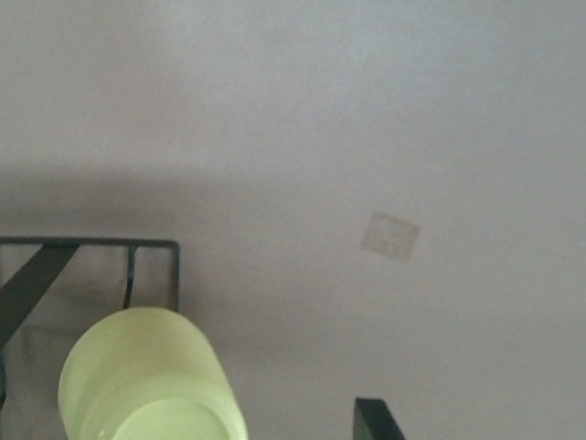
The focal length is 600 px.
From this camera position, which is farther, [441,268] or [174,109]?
[441,268]

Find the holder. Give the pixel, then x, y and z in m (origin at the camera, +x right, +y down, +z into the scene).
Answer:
[56,261], at (-0.119, 0.021, 0.292)

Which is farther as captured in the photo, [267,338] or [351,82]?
[267,338]

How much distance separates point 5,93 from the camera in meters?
0.31

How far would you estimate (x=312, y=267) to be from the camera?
35.3 centimetres

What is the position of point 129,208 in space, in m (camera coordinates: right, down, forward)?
(-0.092, -0.006, 0.330)

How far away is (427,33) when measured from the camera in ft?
1.11

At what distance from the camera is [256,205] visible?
1.118 ft

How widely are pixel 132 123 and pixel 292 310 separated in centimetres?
14.2

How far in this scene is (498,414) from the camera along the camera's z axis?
391mm

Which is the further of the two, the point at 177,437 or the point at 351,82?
the point at 351,82

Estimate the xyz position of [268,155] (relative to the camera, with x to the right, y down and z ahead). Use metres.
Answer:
(-0.014, -0.036, 0.336)

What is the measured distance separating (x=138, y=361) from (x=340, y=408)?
0.19 meters

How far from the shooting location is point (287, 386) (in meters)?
0.36

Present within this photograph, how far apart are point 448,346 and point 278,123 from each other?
0.17m

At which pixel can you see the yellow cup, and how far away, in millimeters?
[158, 417], 201 millimeters

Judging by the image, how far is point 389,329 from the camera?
36.8 cm

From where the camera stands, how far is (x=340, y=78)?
334 millimetres

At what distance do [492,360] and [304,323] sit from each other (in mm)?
118
